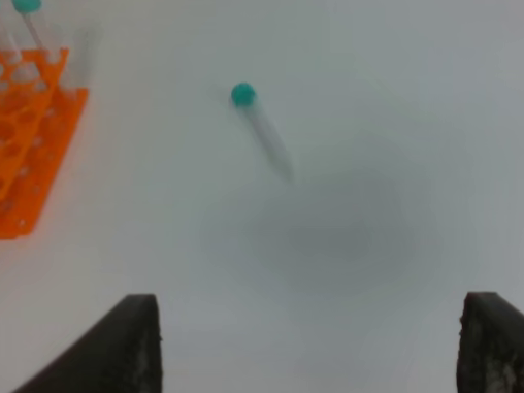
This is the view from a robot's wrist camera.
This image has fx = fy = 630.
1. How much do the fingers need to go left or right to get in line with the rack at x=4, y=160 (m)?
0.20 meters left
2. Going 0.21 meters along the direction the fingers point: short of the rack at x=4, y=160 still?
yes
